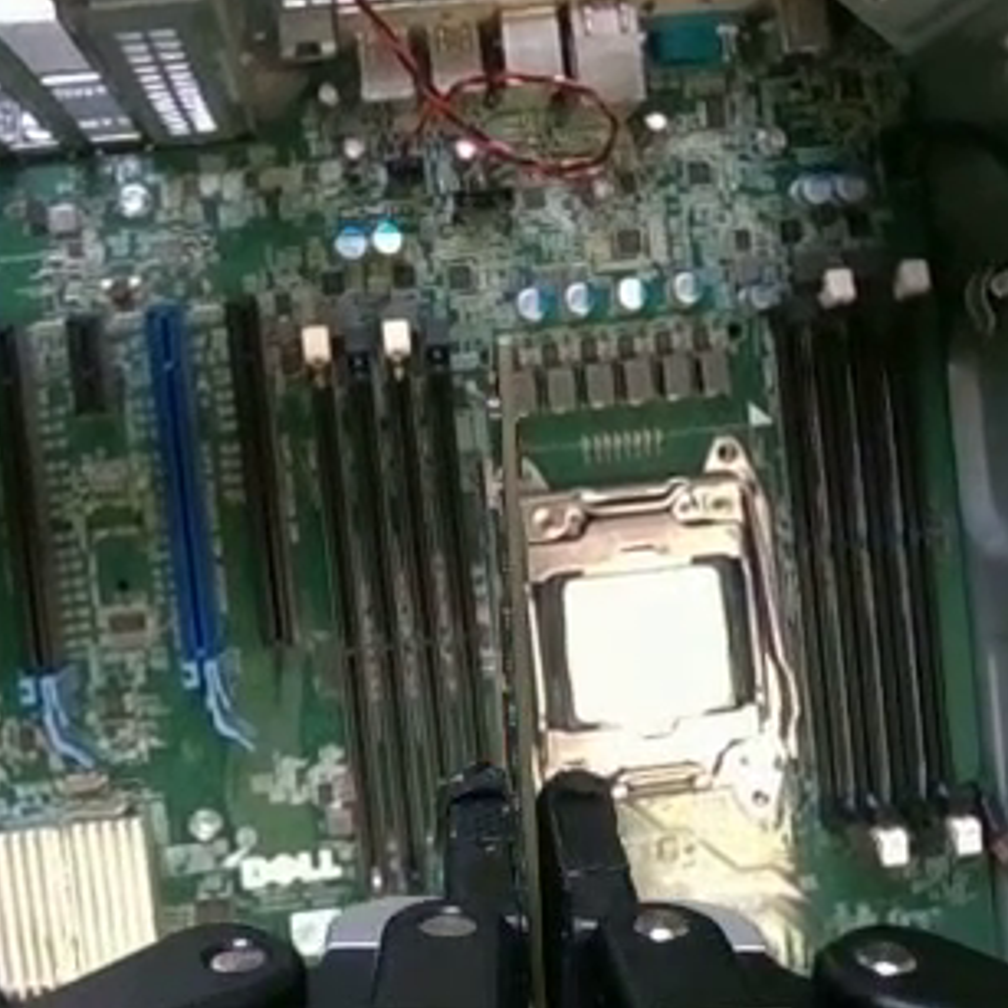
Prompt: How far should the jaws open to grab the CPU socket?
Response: 66 millimeters

